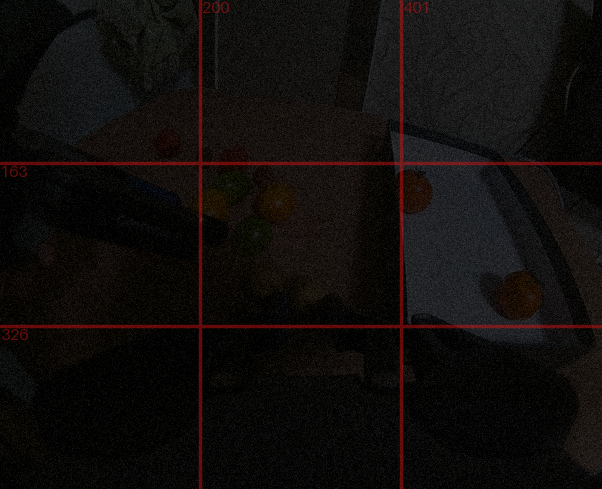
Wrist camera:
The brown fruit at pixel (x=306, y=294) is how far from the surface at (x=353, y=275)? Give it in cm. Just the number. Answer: 6
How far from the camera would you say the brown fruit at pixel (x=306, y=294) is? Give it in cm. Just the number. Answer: 15
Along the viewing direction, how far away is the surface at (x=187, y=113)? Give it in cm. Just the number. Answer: 40
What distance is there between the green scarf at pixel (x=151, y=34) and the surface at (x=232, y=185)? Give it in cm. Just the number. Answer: 46
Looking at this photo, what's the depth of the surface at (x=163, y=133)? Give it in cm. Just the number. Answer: 28
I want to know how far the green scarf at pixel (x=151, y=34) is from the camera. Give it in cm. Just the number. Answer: 38
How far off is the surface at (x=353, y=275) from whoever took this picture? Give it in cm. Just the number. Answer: 19
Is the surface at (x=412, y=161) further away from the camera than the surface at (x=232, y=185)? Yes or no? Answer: Yes
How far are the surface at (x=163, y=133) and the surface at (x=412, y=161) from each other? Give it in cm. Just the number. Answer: 31
